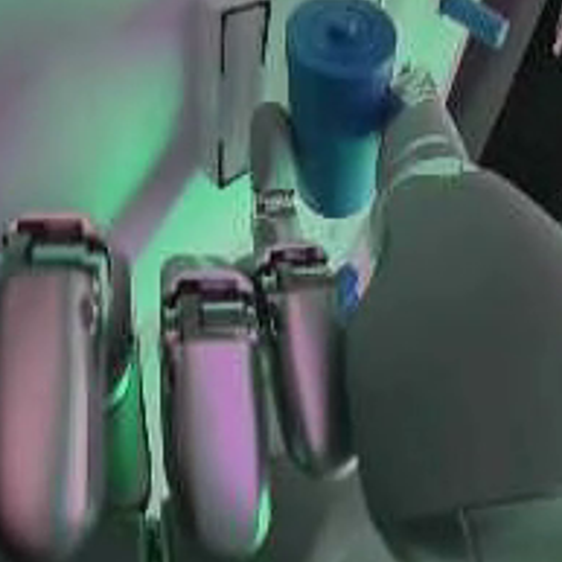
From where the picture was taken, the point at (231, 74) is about 0.115 m away.
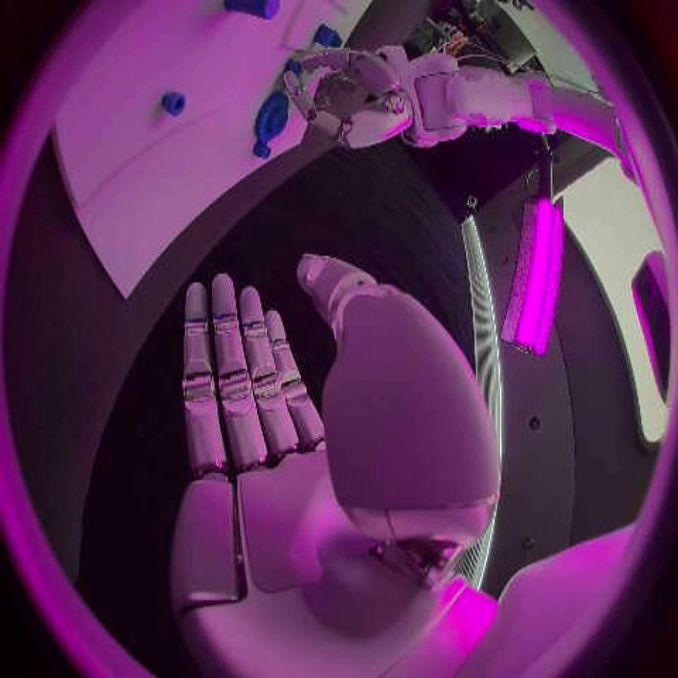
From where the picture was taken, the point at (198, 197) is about 0.165 m away.
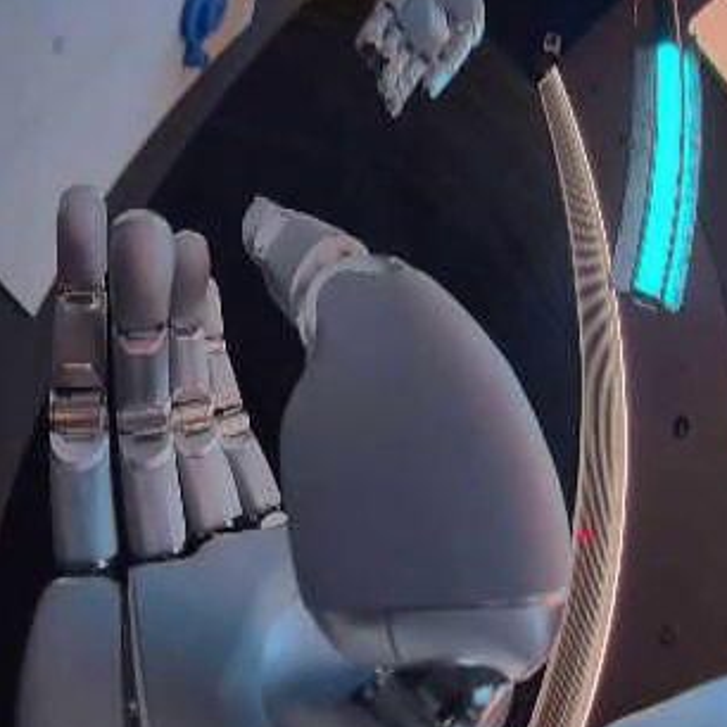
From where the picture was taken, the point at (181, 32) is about 0.177 m away.
